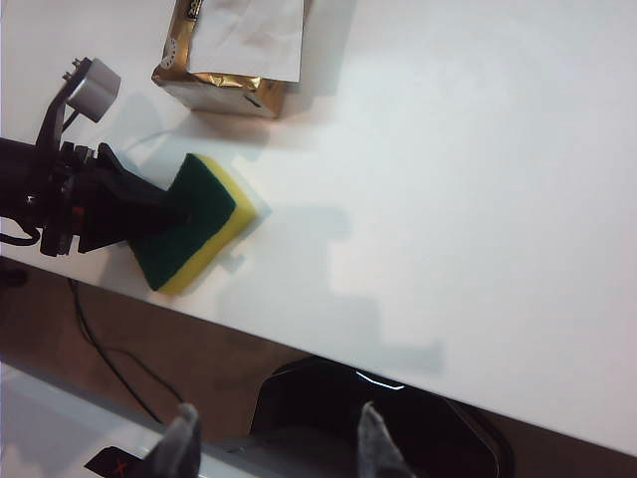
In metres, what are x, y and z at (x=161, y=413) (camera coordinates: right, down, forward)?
(-0.506, 0.549, 1.417)

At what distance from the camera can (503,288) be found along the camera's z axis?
0.29 metres

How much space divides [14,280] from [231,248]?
182.4cm

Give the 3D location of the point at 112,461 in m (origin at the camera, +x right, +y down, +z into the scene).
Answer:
(-0.182, 0.193, 0.392)

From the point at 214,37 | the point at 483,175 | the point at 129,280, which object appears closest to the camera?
the point at 483,175

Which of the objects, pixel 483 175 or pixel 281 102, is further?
pixel 281 102

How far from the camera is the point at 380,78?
351 mm

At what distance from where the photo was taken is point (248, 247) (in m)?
0.37

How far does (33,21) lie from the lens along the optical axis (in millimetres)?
554

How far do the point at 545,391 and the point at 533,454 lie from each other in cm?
81.7

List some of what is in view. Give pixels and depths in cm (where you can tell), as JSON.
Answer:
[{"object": "cable", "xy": [98, 345]}, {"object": "tissue pack", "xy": [224, 75], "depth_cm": 34.3}, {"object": "sponge", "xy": [194, 220], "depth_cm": 36.8}]

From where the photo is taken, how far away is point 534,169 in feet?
0.97

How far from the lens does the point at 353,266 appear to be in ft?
1.09

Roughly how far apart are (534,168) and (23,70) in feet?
1.90

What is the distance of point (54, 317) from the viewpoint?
1.68 m

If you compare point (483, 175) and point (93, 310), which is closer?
point (483, 175)

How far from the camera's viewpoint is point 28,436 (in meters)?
0.44

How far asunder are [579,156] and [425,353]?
159 millimetres
